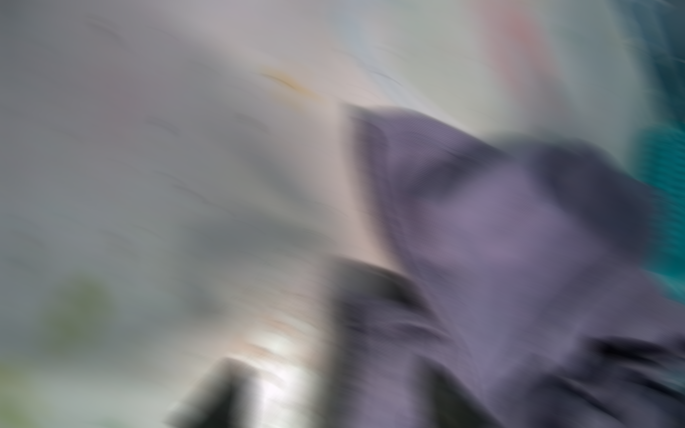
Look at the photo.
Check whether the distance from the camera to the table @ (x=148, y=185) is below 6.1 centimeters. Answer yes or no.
No.
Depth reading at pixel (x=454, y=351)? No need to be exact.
About 14 centimeters from the camera.
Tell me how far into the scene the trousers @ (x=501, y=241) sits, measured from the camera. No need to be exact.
It's roughly 17 centimeters from the lens.
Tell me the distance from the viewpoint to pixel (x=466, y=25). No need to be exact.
18 centimeters.
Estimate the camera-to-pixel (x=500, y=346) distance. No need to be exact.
The depth is 17 centimeters.
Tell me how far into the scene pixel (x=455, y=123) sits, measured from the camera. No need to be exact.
It's about 18 centimeters away.
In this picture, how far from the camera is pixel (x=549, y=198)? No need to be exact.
About 19 centimeters.
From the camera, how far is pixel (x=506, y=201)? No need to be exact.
17 centimeters or so.
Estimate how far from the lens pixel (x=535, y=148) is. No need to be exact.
Its depth is about 19 centimeters.
